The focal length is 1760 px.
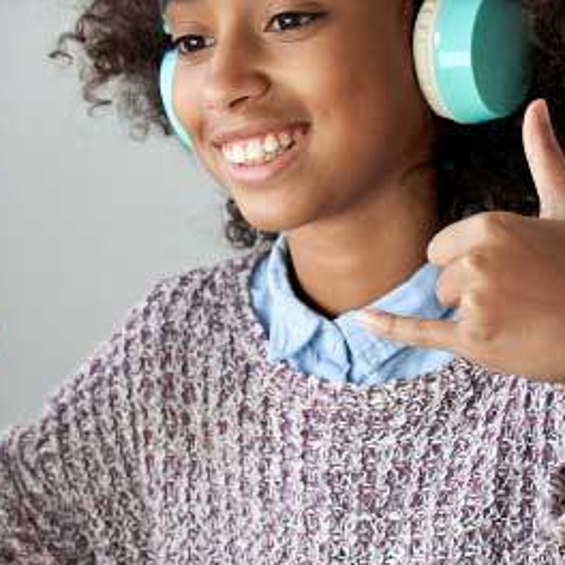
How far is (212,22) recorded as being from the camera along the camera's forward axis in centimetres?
110

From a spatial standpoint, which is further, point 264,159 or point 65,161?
point 65,161

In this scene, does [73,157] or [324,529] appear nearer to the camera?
[324,529]

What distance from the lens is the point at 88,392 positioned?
3.88 feet

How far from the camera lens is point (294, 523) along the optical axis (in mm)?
1087

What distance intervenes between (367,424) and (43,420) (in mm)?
239

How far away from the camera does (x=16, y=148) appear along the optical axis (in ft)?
6.76

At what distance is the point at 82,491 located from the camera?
3.85 ft

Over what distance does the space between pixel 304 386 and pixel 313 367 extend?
0.02 metres

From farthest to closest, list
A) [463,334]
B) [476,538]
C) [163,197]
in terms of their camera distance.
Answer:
[163,197], [476,538], [463,334]

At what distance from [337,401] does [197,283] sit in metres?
0.18

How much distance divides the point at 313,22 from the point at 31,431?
34 cm

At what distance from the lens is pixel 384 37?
108 cm

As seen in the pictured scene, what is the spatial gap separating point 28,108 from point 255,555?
3.42ft

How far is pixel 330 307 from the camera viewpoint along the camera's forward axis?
1.16 metres

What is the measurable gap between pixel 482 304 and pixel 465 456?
0.23m

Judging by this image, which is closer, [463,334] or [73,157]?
[463,334]

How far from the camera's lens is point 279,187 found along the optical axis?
1066mm

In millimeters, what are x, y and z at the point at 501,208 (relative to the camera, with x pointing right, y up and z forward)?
(143, 48, 1149)

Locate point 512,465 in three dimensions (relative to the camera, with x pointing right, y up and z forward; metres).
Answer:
(0.13, -0.11, 1.02)

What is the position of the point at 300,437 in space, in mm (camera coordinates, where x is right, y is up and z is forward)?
(11, -97, 1099)

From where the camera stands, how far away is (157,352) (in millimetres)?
1176

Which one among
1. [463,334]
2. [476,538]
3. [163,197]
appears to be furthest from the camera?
[163,197]
